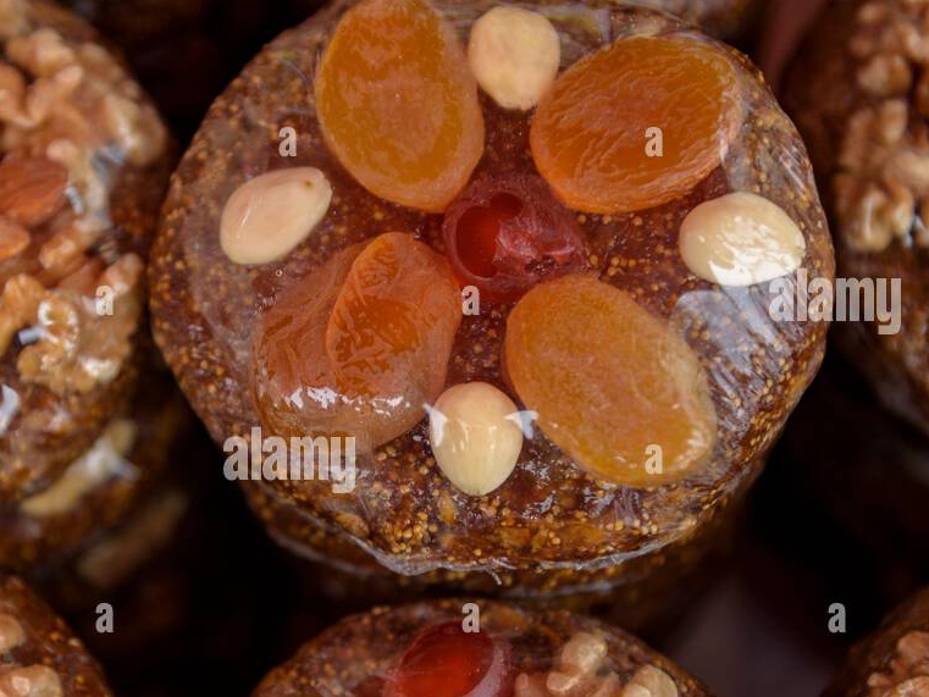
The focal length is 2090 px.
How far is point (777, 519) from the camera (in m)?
0.430
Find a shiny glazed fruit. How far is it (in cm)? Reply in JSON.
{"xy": [399, 101], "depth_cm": 32.7}
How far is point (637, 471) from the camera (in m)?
0.315
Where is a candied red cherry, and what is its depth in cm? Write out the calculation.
Pixel: (510, 234)
Endpoints: (443, 225), (585, 245)
Span in the image = sqrt((585 - 443)^2 + (245 - 225)^2) = 143 px
Actual span ≈ 2.2 cm
Depth = focal length * actual span / span in the image = 2090 * 2.2 / 143 = 32.2 cm
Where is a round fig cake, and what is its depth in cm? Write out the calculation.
Pixel: (491, 288)
Endpoints: (153, 265), (819, 317)
Span in the image = sqrt((819 - 153)^2 + (317 - 265)^2) = 668 px
Actual span ≈ 10.3 cm
Depth = focal length * actual span / span in the image = 2090 * 10.3 / 668 = 32.2 cm
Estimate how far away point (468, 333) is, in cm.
32.0
